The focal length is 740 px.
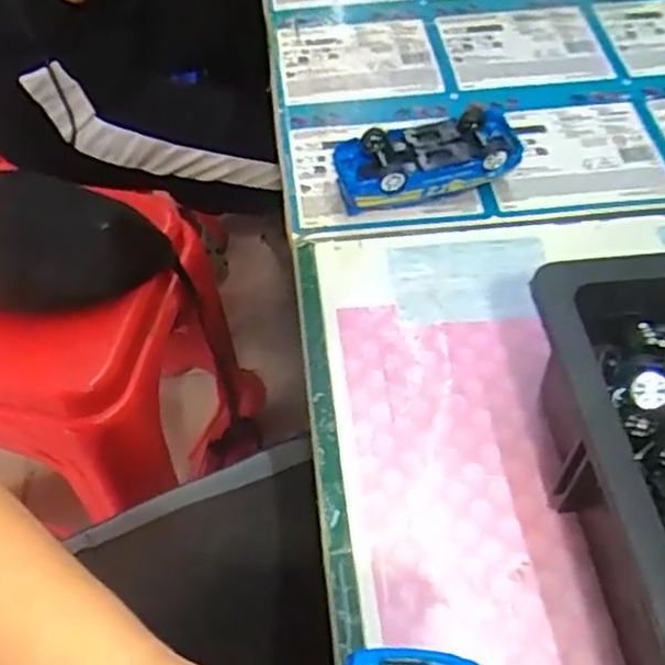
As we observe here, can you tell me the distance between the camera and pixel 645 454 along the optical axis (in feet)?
1.200

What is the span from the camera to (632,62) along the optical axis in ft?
2.415

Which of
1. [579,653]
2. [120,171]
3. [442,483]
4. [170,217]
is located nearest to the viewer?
[579,653]

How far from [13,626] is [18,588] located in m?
0.015

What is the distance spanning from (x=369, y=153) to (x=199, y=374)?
857 millimetres

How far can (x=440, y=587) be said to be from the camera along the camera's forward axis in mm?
388

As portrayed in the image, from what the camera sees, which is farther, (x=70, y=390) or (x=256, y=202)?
(x=256, y=202)

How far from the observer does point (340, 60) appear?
67.5cm

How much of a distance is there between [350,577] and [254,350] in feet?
3.310

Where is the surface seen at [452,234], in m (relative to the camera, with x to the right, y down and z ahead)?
(0.087, -0.072, 0.545)

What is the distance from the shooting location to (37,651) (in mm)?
285

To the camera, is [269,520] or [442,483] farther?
[269,520]

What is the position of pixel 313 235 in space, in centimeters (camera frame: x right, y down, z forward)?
(-1.4, -7.1, 53.6)

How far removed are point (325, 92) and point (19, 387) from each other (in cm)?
39.9

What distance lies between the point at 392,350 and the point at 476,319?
6.7cm

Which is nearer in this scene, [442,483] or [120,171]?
[442,483]

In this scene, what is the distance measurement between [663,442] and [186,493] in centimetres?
33.7

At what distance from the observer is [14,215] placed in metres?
0.768

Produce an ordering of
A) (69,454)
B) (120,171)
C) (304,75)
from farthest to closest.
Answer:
(120,171) > (69,454) > (304,75)

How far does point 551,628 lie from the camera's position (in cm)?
37.9

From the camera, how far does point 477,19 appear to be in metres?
0.750

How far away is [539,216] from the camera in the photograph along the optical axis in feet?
1.872

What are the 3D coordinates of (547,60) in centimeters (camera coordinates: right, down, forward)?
(19.9, -25.3, 70.2)
